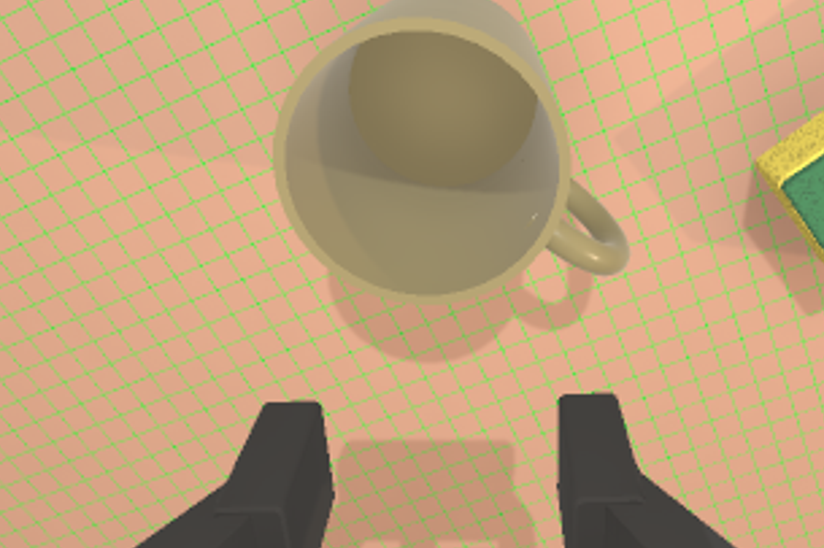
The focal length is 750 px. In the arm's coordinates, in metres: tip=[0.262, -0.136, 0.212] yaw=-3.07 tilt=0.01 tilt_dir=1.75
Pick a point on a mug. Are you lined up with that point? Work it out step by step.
Mug: pixel (433, 155)
Where the gripper would land: (469, 155)
Gap right in the image ≈ -0.014 m
Gap up in the image ≈ 0.000 m
Image right, in the arm's axes = (cos(yaw), sin(yaw)) = (cos(-3.07), sin(-3.07)) = (-0.997, -0.072)
Image up, in the arm's axes = (-sin(yaw), cos(yaw)) = (0.072, -0.997)
Move = gap right · image right + gap up · image up = -0.014 · (-0.997, -0.072) + 0.000 · (0.072, -0.997) = (0.014, 0.001) m
New position = tip + move = (0.262, -0.136) + (0.014, 0.001) = (0.276, -0.135) m
Length of the move = √(0.014² + 0.001²) = 0.014 m
Lined up (within 0.02 m)? 0.014 < 0.02, so yes
